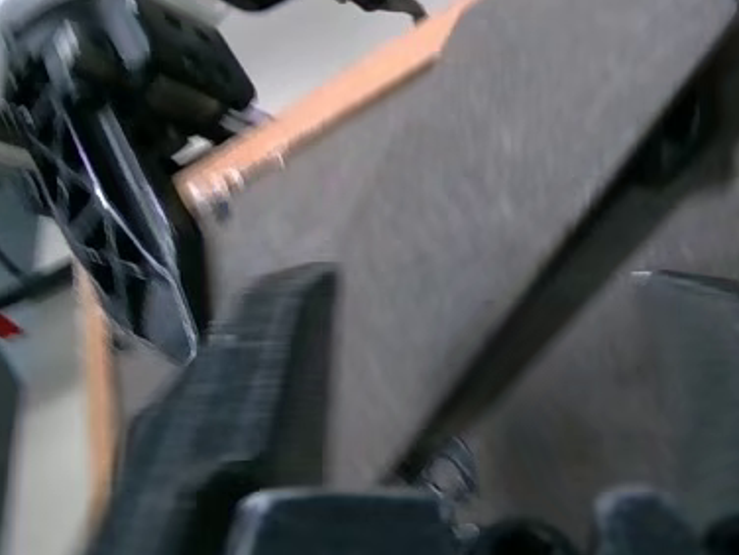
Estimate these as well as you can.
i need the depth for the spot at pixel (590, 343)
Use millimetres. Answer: Approx. 127 mm
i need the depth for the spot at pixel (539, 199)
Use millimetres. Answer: Approx. 125 mm
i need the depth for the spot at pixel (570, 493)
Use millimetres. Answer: Approx. 126 mm
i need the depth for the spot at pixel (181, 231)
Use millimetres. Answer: Approx. 164 mm
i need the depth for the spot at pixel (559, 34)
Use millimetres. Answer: Approx. 127 mm
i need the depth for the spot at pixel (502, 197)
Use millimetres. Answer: Approx. 129 mm
